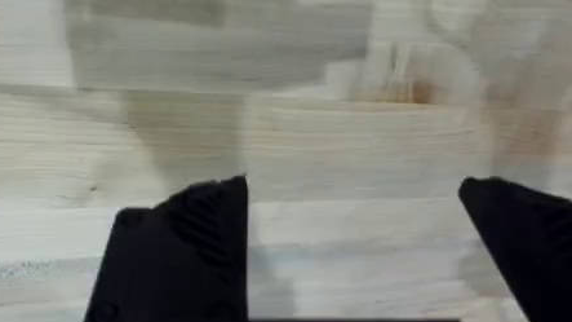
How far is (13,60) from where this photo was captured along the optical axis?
0.258 metres

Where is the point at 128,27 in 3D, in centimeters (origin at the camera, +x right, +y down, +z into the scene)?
(-9.3, -7.9, 27.1)

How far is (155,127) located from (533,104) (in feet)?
1.057

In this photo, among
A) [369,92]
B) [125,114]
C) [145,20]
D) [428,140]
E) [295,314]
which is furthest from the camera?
[295,314]

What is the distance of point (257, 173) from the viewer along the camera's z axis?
1.186 ft

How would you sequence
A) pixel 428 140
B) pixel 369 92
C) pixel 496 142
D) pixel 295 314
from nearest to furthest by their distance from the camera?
pixel 369 92, pixel 428 140, pixel 496 142, pixel 295 314

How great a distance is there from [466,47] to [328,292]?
0.841 feet

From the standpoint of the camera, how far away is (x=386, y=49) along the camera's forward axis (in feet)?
1.122

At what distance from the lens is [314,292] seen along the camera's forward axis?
461mm

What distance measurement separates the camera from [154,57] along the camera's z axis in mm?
286

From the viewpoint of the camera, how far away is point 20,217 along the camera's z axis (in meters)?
0.312

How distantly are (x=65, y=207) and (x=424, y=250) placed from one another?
0.339 m

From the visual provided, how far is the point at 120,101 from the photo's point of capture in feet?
0.963

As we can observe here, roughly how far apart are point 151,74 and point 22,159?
0.330ft

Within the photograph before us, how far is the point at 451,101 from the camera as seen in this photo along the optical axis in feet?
1.277

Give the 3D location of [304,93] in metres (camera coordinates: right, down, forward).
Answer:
(0.013, -0.048, 0.338)

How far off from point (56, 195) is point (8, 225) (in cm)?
4.0

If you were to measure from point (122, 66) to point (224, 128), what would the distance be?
0.082 meters

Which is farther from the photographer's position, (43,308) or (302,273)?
(302,273)

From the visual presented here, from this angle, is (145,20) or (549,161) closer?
(145,20)

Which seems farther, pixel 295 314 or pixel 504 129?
pixel 295 314

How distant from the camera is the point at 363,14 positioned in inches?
12.63

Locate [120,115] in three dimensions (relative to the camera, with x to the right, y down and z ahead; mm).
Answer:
(-108, -29, 298)
